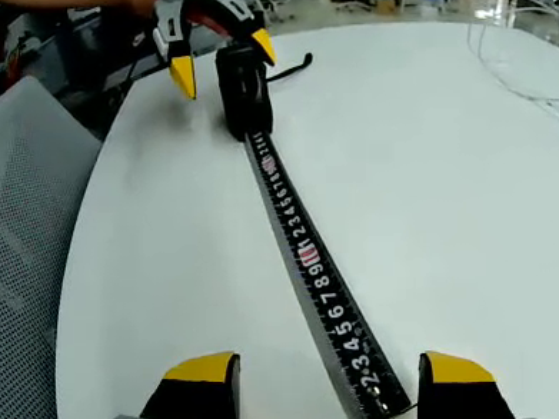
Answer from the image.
<question>What's the range from the camera to the point at <186, 378>? Tell me briefly.</question>
<answer>I'd say 3.4in.</answer>
<question>Depth to the point at <443, 259>, please. Tell me briefly.</question>
<answer>About 6.6in.</answer>
<question>How far away does the point at <286, 219> sit from the point where this was shot? Tell me briefly.</question>
<answer>I'd say 8.1in.</answer>
<question>What's the distance to the point at <219, 239> from the camera position? Tell me briefly.</question>
<answer>8.3in from the camera.</answer>
<question>Check whether the distance from the camera to the point at <156, 312> exceeds 9in.</question>
<answer>nope</answer>
<question>The point at <329, 308> is how far from the camera? Tell me briefly.</question>
<answer>6.1in, roughly.</answer>
<question>Say how far the point at <186, 378> is from the point at <286, 219>. Tell me briefly.</question>
<answer>Best guess: 5.2in.</answer>
<question>What's the camera depth reading for the point at <419, 246>? Tell me briefly.</question>
<answer>Around 7.0in.</answer>
